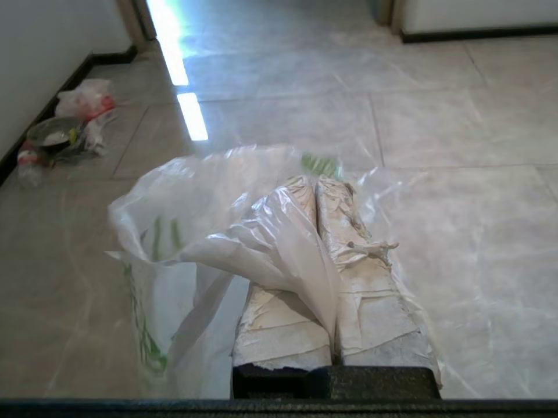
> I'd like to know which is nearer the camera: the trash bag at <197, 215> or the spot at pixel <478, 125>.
The closer one is the trash bag at <197, 215>.
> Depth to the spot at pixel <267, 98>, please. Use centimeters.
Maybe 138 cm.
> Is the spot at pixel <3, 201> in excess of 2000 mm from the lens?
No
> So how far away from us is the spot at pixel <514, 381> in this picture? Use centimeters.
Roughly 66 cm.
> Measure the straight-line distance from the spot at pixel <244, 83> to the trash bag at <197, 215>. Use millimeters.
Just about 1339 mm.
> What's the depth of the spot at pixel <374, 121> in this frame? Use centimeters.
122 cm from the camera.
